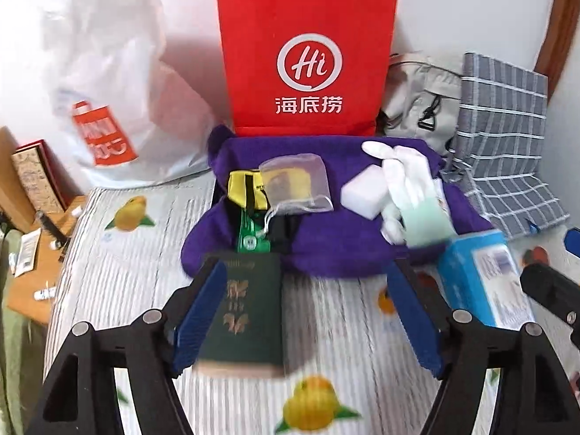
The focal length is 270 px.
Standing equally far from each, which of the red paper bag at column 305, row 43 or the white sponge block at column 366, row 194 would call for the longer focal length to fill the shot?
the white sponge block
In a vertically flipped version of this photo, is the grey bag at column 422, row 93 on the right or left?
right
